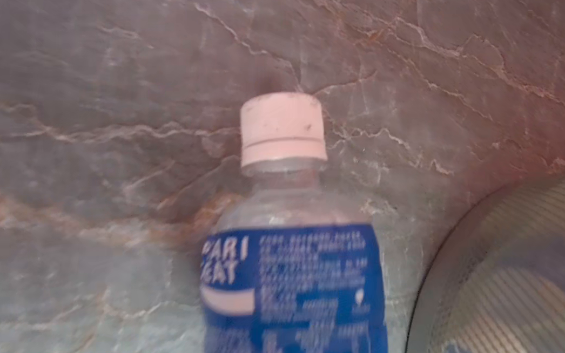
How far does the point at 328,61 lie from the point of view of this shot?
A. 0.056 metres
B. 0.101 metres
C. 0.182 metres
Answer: C.
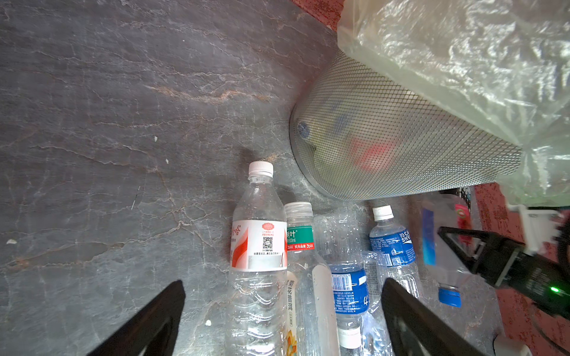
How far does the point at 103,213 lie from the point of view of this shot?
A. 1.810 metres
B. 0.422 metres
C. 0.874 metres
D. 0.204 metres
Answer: D.
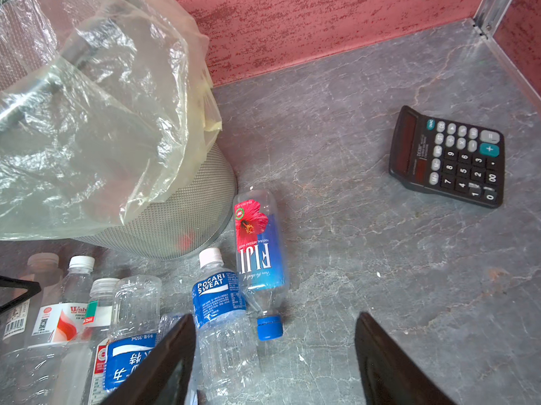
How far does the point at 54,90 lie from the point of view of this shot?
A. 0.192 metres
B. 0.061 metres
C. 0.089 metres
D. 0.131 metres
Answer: D.
